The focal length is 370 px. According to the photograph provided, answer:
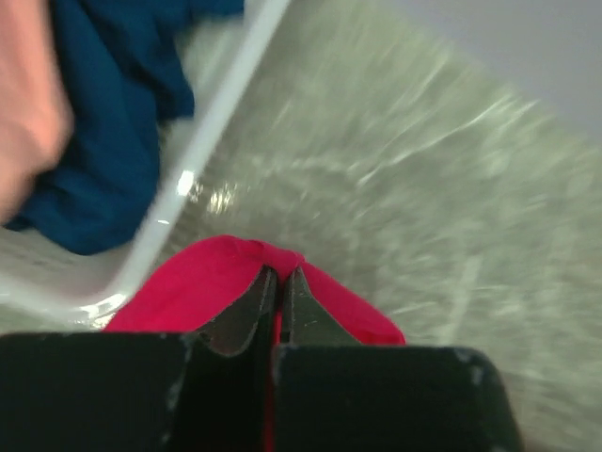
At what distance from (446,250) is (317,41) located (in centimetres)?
23.1

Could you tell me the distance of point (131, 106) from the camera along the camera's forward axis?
243 mm

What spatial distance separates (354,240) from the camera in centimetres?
34.3

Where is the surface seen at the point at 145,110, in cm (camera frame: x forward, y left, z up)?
(25.0, 10.6, 8.1)

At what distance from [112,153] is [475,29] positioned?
0.323 metres

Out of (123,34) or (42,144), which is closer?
(42,144)

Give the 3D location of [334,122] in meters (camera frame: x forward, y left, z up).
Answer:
(0.336, -0.032, 0.096)

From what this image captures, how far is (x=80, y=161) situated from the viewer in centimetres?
23.5

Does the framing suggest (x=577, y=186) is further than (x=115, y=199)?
Yes

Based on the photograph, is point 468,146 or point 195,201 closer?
point 195,201

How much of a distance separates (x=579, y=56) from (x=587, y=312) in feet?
0.866

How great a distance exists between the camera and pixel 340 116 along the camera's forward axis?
337mm

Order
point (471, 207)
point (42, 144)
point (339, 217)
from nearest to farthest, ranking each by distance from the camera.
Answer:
point (42, 144) → point (339, 217) → point (471, 207)

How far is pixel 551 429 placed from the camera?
15.45 inches

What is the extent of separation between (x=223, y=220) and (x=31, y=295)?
5.97 inches

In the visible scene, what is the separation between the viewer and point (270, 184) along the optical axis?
1.074ft

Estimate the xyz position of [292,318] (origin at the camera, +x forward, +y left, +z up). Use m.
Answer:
(0.090, 0.002, -0.022)

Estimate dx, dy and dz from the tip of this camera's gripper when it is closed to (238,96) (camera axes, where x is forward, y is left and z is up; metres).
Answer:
(0.067, 0.030, 0.095)

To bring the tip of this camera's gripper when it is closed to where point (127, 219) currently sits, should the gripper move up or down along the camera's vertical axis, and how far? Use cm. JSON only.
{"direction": "up", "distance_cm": 2.4}

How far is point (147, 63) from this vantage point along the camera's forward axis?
0.812 ft

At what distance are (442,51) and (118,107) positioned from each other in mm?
297

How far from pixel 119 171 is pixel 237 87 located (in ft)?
0.322

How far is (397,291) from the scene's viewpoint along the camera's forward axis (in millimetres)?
353

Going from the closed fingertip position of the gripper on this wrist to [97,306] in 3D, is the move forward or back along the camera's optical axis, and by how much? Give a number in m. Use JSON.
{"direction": "forward", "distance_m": 0.056}

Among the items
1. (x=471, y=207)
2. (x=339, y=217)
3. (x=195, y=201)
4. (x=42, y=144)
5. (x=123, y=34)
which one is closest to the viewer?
(x=42, y=144)

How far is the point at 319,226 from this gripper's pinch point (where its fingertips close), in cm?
19.0

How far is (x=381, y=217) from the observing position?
34.8 centimetres
